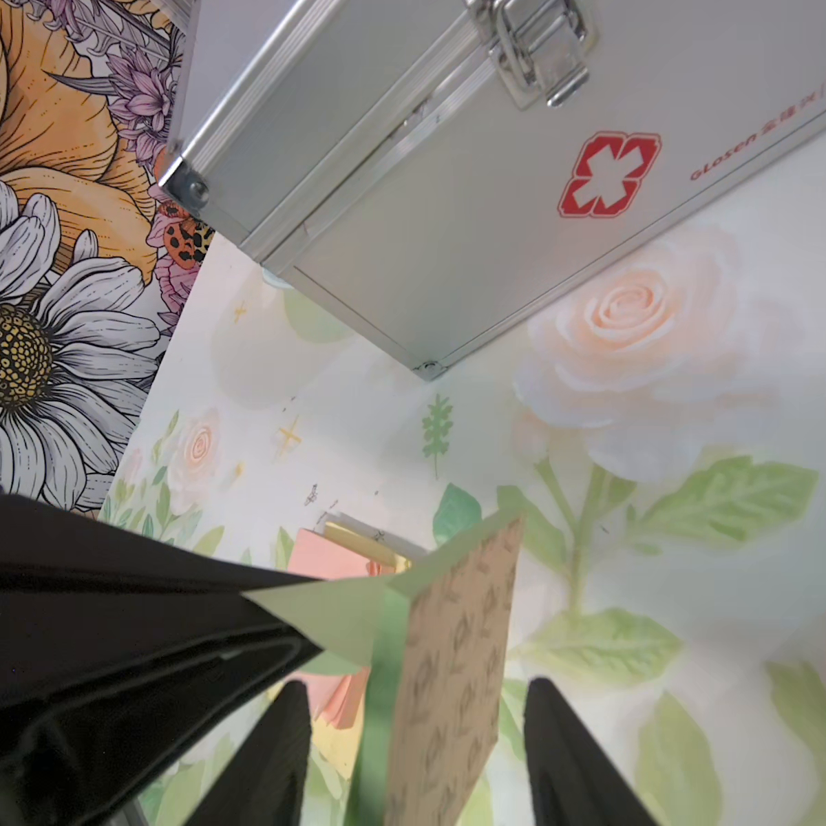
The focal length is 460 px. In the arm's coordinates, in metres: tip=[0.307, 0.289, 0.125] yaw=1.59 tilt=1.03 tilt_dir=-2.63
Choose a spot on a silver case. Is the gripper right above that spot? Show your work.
Silver case: pixel (366, 159)
Where the gripper would land: (608, 669)
Gap right in the image ≈ -0.022 m
Gap up in the image ≈ 0.157 m
Image right, in the arm's axes = (cos(yaw), sin(yaw)) = (cos(1.59), sin(1.59)) = (-0.019, 1.000)
Image up, in the arm's axes = (-sin(yaw), cos(yaw)) = (-1.000, -0.019)
Move = gap right · image right + gap up · image up = -0.022 · (-0.019, 1.000) + 0.157 · (-1.000, -0.019) = (-0.157, -0.025) m
New position = tip + move = (0.307, 0.289) + (-0.157, -0.025) = (0.150, 0.264) m
Distance to move = √((-0.157)² + (-0.025)²) = 0.159 m
Lined up (within 0.02 m)? 0.159 ≥ 0.02, so no
